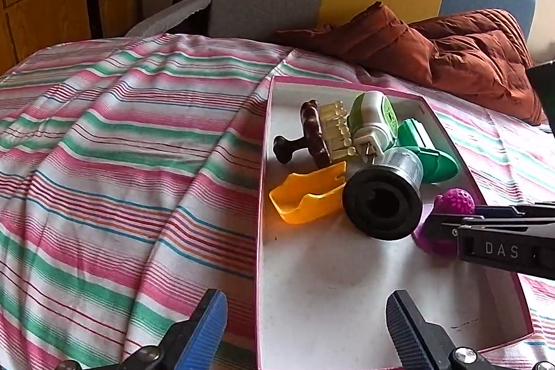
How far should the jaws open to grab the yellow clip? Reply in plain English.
The breadth of the yellow clip is about 3.3 cm.
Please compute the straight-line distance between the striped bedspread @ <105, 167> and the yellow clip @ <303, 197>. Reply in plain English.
The yellow clip @ <303, 197> lies at a distance from the striped bedspread @ <105, 167> of about 19.9 cm.
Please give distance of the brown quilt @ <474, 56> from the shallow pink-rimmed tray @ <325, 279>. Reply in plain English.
Going straight from the brown quilt @ <474, 56> to the shallow pink-rimmed tray @ <325, 279> covers 49.4 cm.
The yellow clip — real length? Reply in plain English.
The longest measurement of the yellow clip is around 5.1 cm.
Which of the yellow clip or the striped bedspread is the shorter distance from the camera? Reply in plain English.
Of the yellow clip and the striped bedspread, the one in front from the camera's view is the yellow clip.
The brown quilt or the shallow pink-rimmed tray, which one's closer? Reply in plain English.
Weighing the shallow pink-rimmed tray against the brown quilt for camera distance, the nearer is the shallow pink-rimmed tray.
